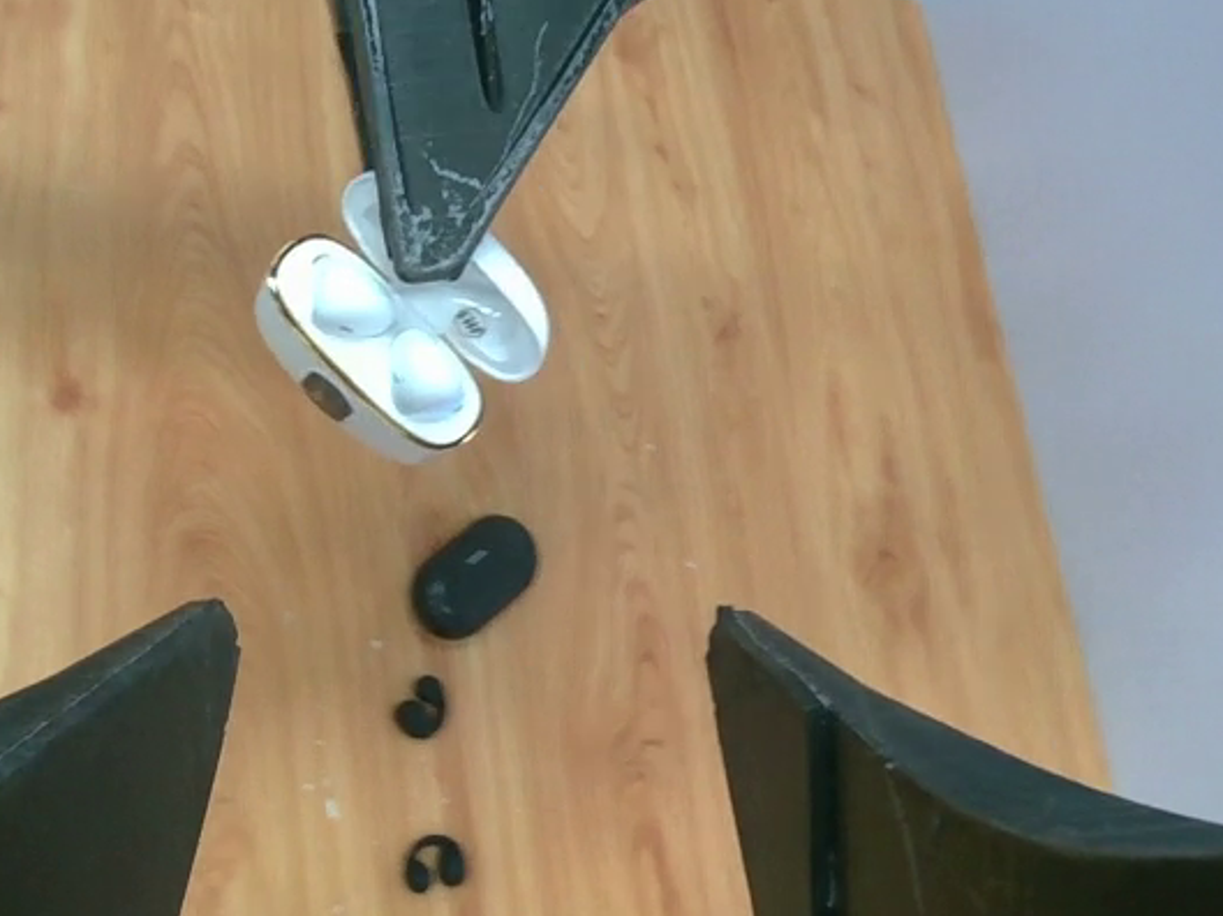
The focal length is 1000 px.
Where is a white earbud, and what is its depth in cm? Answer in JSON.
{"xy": [352, 297], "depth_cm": 19.8}
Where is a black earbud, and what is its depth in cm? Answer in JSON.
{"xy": [435, 843], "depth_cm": 41.4}
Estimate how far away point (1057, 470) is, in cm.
64.4
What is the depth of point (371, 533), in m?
0.441
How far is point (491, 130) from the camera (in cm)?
18.8
